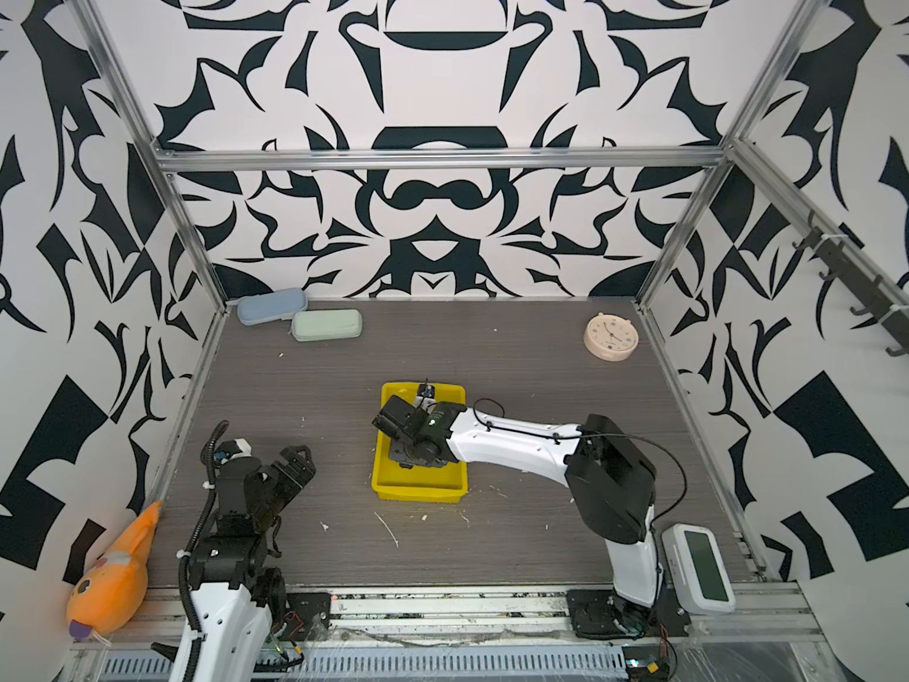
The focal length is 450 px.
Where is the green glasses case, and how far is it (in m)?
(315, 324), 1.143 m
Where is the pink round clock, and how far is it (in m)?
(608, 337), 1.121 m
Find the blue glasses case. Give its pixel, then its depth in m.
(262, 307), 1.190 m
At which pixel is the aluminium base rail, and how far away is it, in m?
(359, 616), 0.765 m
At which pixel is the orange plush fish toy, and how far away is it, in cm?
(104, 599), 69.6 cm
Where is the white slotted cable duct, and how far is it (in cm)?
(550, 664), 71.4 cm
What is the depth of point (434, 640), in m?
0.735
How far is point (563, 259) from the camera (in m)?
1.188
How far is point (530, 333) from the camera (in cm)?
116.7
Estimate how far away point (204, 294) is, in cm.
122.2
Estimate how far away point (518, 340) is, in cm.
114.3
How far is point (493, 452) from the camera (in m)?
0.592
